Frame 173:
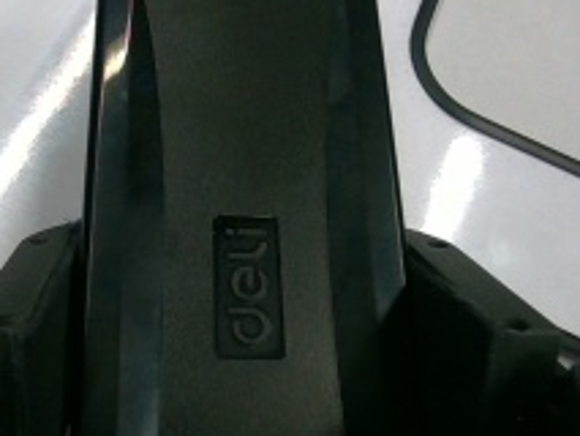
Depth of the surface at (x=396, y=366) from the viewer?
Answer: 7.9 cm
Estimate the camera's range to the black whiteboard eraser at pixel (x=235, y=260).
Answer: 7.8 cm
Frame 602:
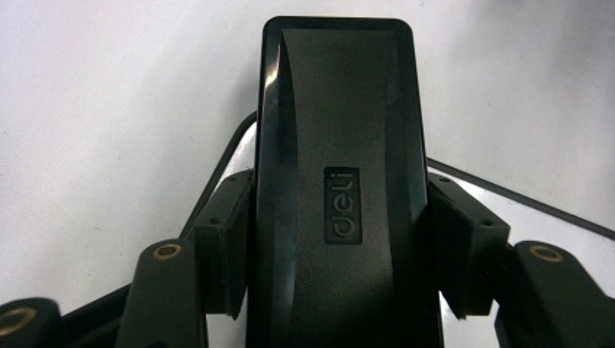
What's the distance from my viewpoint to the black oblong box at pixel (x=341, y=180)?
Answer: 7.9 cm
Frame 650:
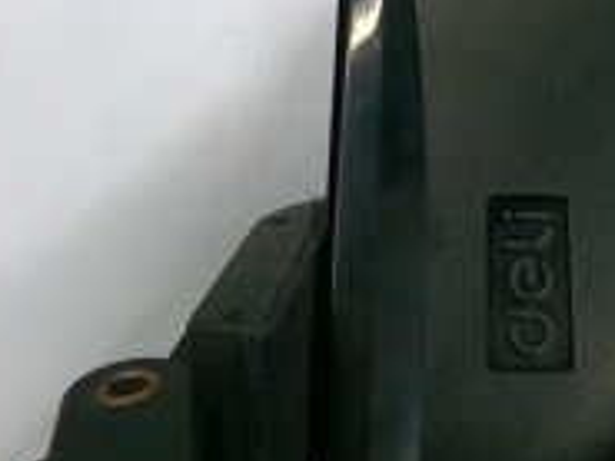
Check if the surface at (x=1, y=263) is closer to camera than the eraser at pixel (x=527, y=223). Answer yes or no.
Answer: no
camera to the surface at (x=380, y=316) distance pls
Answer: 7.7 cm
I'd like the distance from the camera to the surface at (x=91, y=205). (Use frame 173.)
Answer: 7.7 cm
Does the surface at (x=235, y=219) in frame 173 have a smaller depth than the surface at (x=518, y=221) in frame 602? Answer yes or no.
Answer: yes
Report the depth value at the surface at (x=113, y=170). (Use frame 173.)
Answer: 7.9 cm
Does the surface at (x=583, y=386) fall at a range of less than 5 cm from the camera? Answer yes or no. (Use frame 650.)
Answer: no
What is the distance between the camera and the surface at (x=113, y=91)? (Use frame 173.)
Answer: 8.2 cm
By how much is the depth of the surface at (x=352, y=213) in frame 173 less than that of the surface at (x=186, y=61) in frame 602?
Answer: 5.4 cm
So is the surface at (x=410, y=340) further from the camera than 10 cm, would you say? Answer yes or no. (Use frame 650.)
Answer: no
